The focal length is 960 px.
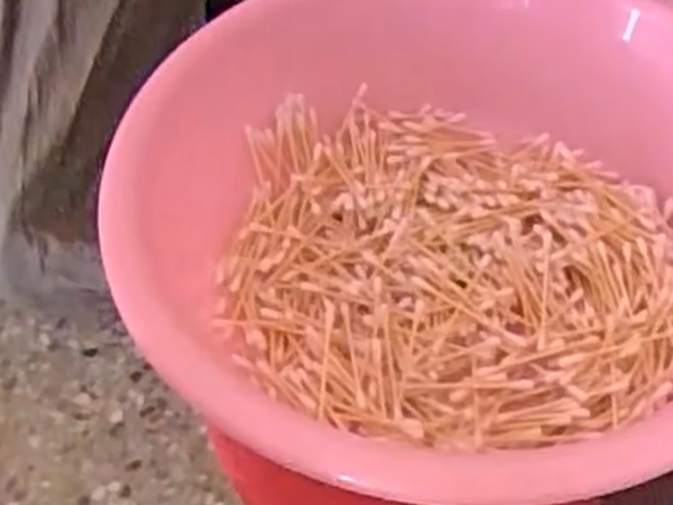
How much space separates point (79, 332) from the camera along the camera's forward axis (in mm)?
1052

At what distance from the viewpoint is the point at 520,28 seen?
0.565 metres

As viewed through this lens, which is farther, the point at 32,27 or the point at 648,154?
the point at 32,27

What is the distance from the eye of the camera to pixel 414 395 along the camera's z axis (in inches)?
19.12

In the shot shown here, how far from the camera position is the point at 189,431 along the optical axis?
0.983 meters

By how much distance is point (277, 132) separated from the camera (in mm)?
567

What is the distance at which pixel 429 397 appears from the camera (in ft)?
1.586

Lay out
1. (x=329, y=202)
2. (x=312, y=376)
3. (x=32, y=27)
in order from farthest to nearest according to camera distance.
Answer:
(x=32, y=27)
(x=329, y=202)
(x=312, y=376)

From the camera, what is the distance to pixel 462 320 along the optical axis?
51.0 centimetres

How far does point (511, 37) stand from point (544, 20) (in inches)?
0.98

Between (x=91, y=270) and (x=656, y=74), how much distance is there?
0.610 metres

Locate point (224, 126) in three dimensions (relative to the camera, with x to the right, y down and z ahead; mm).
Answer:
(-63, -71, 544)

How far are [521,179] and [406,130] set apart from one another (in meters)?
0.083

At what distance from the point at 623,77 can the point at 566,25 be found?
45mm

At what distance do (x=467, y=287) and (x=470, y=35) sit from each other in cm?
16.7

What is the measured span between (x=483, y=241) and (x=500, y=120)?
0.357 feet

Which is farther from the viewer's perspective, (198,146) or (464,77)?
(464,77)

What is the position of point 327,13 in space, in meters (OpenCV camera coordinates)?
(-0.005, -0.143, 0.571)

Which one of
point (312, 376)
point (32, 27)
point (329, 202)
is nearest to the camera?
point (312, 376)

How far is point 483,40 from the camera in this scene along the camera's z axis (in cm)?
58.2

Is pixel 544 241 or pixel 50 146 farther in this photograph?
pixel 50 146

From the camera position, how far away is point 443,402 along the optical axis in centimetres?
48.1

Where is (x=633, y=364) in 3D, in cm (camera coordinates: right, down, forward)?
(15.0, 5.6, 48.1)
